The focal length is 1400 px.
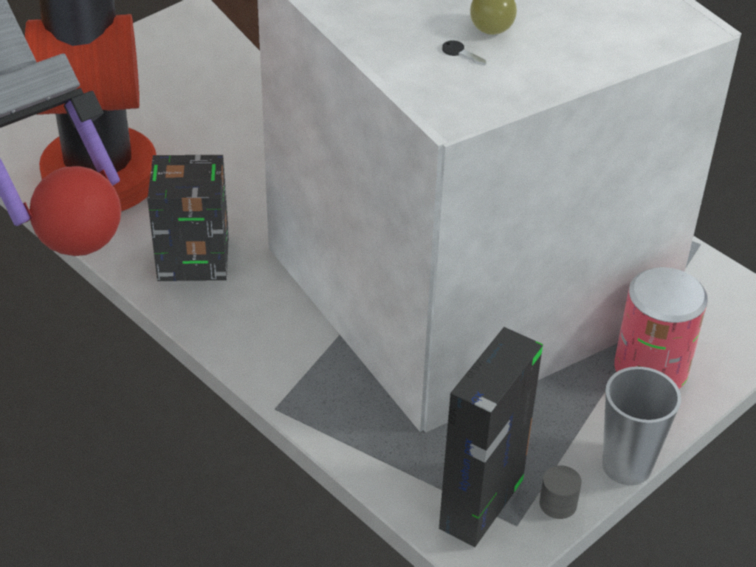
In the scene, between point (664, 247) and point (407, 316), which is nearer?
point (407, 316)

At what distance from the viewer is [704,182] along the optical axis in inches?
52.32

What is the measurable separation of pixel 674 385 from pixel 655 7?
33.7cm

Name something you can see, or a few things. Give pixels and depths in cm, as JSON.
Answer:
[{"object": "cup", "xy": [634, 435], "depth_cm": 123.5}, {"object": "cylinder", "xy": [560, 492], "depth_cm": 124.3}]

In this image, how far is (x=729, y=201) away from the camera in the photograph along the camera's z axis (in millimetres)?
2961

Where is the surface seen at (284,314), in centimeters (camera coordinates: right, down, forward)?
(-9.7, 3.2, 144.6)

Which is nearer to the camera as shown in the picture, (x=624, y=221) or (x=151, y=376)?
(x=624, y=221)

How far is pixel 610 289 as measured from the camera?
1355mm

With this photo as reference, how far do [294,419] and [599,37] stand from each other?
45.7 centimetres

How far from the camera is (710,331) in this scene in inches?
56.76

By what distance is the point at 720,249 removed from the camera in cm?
285.2

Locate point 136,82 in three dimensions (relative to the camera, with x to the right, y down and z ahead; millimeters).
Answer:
(-257, -215, 1495)

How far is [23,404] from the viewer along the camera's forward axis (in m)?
2.509

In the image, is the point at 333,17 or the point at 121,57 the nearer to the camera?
the point at 333,17

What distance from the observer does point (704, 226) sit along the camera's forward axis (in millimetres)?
2902

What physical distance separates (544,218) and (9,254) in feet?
5.907

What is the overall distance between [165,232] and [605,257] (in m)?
0.446

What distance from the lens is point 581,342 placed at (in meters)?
1.385
